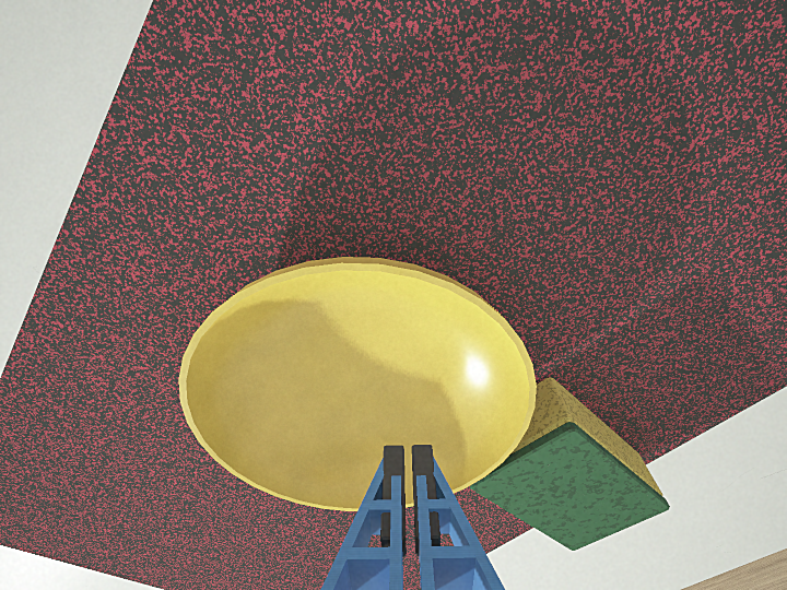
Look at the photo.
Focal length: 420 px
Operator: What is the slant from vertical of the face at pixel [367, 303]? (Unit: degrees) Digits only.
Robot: 88
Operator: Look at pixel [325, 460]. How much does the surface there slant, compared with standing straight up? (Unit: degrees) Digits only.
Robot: 42
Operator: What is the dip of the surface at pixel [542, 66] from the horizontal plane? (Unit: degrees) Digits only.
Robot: 0
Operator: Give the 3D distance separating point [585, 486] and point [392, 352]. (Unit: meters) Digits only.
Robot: 0.13
